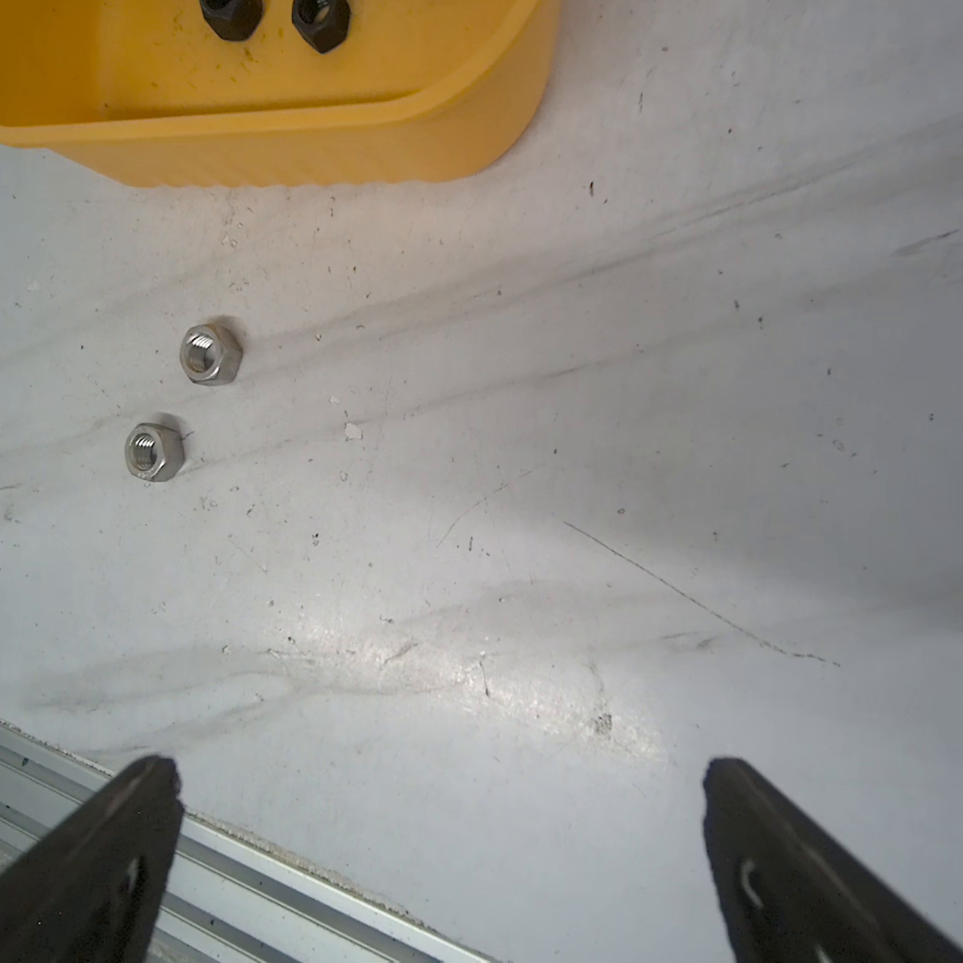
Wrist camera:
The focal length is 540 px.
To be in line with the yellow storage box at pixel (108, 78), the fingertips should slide seventeen centimetres left.
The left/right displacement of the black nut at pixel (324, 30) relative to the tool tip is five centimetres left.
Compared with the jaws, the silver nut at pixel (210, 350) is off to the left.
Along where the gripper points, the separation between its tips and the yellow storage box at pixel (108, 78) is twenty-six centimetres.
